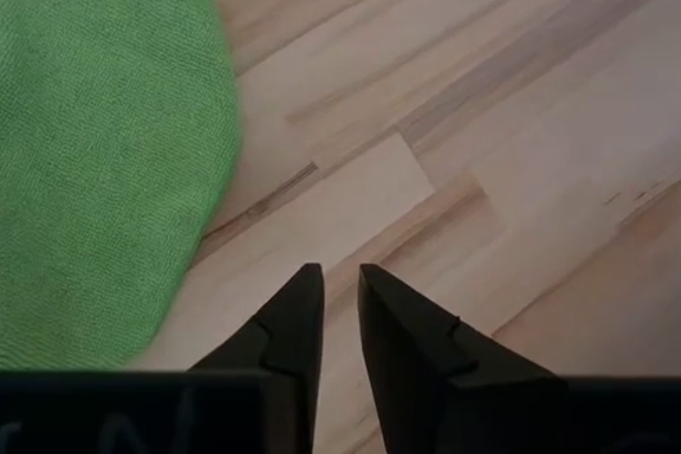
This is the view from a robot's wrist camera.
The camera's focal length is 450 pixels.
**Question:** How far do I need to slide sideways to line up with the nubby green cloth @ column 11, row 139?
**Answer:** left by 146 mm

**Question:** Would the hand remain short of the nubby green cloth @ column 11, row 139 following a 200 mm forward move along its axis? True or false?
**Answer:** false

